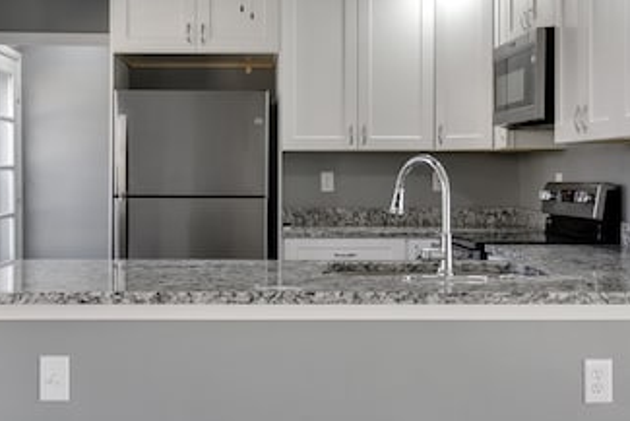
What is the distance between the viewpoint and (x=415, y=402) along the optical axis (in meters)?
2.20

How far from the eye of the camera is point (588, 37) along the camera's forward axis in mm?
3194

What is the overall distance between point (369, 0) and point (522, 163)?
1359 millimetres

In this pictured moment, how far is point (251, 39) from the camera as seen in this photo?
430 cm

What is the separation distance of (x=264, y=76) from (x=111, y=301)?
9.86ft

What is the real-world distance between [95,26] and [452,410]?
3336mm

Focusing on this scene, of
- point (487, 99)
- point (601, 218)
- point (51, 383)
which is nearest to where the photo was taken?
point (51, 383)

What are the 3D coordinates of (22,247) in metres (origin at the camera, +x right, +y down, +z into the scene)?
(-2.21, 0.28, 5.99)

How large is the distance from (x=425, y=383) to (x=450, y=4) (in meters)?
2.80

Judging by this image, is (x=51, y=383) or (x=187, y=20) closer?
(x=51, y=383)

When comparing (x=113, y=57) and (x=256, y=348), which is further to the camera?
(x=113, y=57)

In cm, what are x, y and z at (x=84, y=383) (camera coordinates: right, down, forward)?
(-60, 45, 210)

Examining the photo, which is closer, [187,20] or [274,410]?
[274,410]

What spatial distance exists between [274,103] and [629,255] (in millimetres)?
2122

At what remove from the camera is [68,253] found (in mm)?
6133

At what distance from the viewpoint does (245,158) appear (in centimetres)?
419

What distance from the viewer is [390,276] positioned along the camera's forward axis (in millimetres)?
2537

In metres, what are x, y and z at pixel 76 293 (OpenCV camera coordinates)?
(-0.60, 0.21, 2.03)

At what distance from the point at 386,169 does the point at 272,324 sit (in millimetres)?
2893

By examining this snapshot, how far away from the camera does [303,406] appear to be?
217cm

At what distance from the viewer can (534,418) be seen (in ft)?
7.30

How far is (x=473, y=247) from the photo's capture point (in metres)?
3.72

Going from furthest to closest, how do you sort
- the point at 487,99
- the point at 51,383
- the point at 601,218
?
the point at 487,99
the point at 601,218
the point at 51,383
